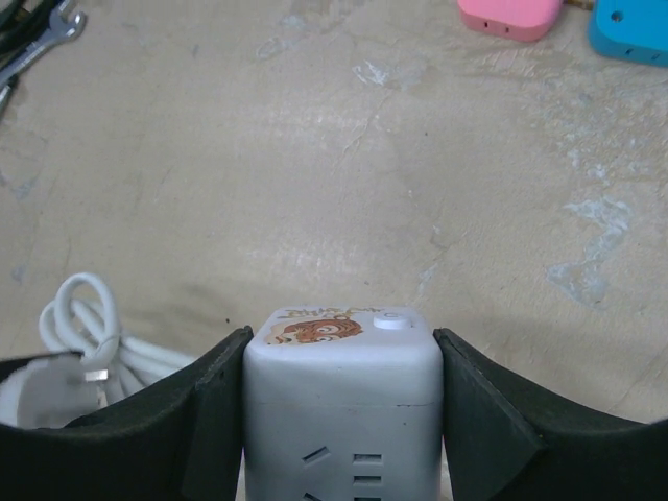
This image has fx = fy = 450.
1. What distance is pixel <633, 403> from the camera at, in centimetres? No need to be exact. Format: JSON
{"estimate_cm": 22}
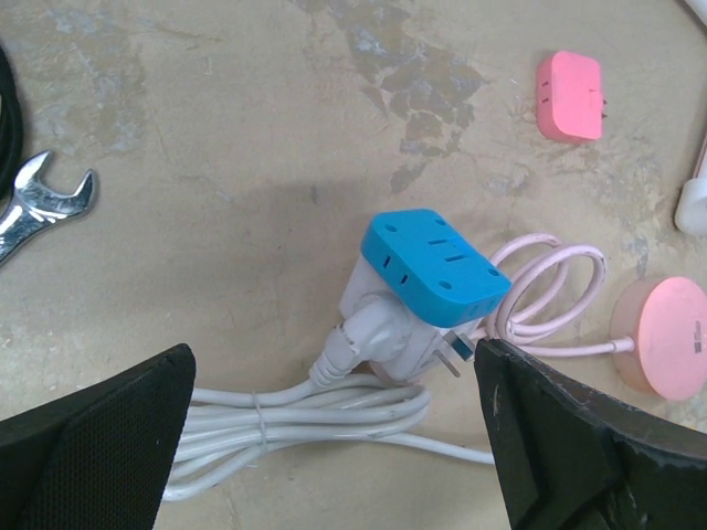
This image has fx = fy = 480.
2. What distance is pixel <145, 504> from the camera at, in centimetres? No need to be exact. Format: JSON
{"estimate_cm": 11}
